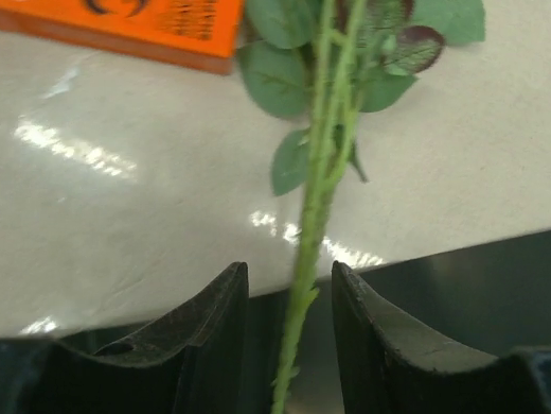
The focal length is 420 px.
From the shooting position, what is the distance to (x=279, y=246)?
204 millimetres

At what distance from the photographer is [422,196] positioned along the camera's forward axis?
0.701 ft

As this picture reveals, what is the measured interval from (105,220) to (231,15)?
0.106 meters

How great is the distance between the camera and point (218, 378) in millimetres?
88

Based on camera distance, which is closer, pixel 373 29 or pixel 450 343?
pixel 450 343

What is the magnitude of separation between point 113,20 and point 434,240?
0.180m

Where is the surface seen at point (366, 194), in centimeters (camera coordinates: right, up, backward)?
(4.6, 0.6, -21.0)

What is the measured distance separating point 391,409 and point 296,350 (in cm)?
14.9

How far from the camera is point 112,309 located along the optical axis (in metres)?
0.193

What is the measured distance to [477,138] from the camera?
0.716 feet

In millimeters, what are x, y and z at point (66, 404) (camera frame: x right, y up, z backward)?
(-19, -18, -37)

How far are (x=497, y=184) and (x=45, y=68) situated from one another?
0.754 ft

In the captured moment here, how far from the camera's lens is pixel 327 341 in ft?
0.669

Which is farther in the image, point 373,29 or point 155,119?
point 155,119

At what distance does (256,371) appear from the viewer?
19.8 cm

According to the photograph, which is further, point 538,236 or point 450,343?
point 538,236

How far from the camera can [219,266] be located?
20.0 cm

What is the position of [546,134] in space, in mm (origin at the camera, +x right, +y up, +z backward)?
(150, 40, -224)

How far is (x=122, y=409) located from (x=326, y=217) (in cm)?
15.3

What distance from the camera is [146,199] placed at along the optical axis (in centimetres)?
19.6

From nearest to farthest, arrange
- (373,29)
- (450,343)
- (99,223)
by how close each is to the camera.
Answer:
(450,343) < (373,29) < (99,223)

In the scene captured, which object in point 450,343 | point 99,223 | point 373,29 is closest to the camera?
point 450,343
